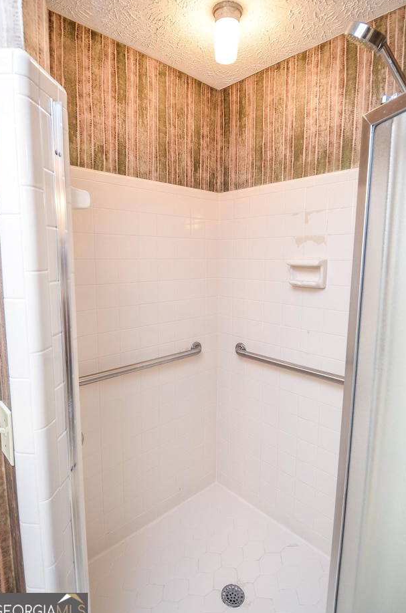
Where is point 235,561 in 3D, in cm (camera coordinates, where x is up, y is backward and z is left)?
(-118, -156, -15)

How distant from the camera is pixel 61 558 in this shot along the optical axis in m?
0.75

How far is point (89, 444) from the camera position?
1498 mm

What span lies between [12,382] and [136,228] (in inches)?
41.0

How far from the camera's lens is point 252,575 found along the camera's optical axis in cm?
149

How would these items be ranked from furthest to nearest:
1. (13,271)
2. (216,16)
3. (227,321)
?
(227,321) > (216,16) > (13,271)

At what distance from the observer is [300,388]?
5.37 feet

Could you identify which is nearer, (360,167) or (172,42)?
(360,167)

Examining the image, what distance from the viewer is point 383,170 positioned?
0.70 meters

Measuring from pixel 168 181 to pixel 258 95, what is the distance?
0.63 m

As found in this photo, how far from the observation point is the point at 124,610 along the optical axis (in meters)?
1.34

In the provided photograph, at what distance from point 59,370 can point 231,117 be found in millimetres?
1680

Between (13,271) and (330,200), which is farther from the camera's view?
(330,200)

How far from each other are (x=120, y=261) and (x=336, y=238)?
96 centimetres

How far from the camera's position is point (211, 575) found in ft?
4.89

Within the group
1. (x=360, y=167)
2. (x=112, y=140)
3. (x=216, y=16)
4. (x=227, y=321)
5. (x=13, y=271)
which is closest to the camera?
(x=13, y=271)

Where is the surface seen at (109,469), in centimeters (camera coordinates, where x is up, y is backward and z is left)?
(-77, -159, 44)

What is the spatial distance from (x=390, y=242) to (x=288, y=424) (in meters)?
1.25

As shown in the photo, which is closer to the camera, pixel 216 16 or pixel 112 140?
pixel 216 16

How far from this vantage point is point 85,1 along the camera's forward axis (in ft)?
3.88

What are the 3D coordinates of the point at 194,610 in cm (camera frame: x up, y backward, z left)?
(-120, -134, 3)

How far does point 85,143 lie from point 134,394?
115cm

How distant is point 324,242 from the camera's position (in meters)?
1.47
